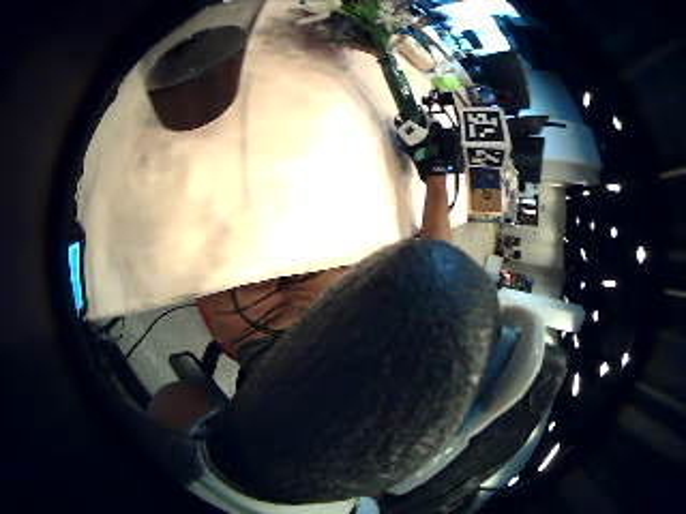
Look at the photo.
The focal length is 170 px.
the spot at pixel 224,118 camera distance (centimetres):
14.1
